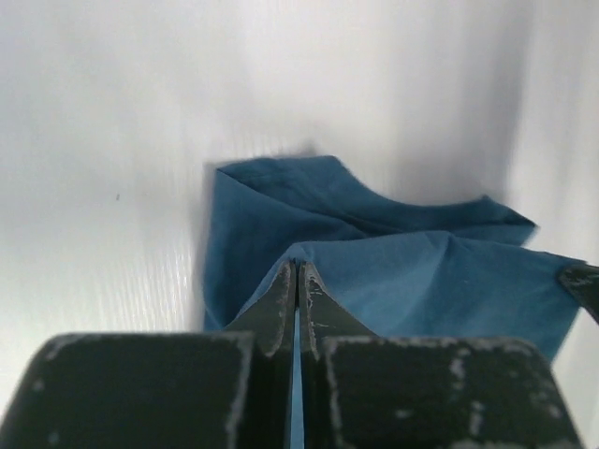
[INFO] 3D dist the point at (90, 106) to the point at (523, 16): 27.2cm
[INFO] the point at (523, 16) distance from viewpoint: 24.5cm
[INFO] closest between the point at (143, 288) and the point at (459, 185): the point at (143, 288)
[INFO] distance camera to the point at (90, 106): 15.3cm
[INFO] the point at (468, 195) depth beyond the point at (162, 98): 9.7cm
[INFO] the point at (425, 63) distance from viewpoint: 22.0cm
